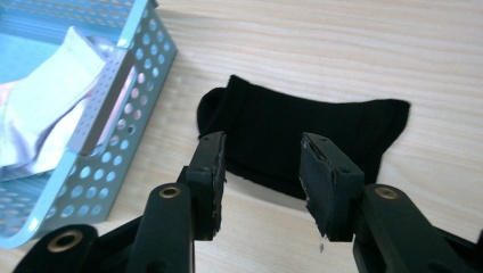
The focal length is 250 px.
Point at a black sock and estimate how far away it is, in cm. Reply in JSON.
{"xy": [263, 117], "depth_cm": 23.0}
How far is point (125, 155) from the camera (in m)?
0.228
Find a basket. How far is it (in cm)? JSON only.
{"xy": [34, 29], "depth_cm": 30.8}
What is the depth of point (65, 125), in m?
0.239
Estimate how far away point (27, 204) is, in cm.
21.4
